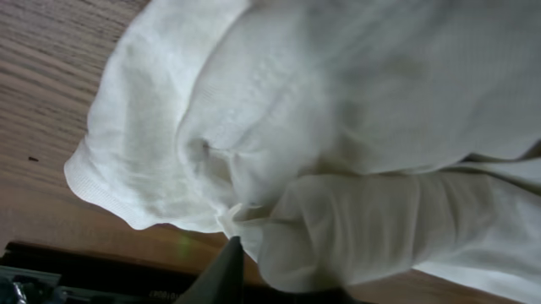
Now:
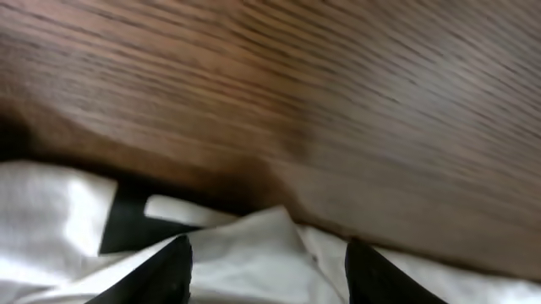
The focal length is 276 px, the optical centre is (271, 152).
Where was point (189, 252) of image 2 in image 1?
on the gripper
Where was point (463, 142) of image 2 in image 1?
out of view
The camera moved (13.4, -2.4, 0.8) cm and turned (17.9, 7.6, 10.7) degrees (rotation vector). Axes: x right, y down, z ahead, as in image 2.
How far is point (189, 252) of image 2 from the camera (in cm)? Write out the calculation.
Same point in image 1: it moves with the camera, so can't triangulate
Depth by eye ~ 9.4 cm
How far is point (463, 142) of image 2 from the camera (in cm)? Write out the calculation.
Same point in image 1: out of view, so can't triangulate
Depth by eye ~ 11.7 cm
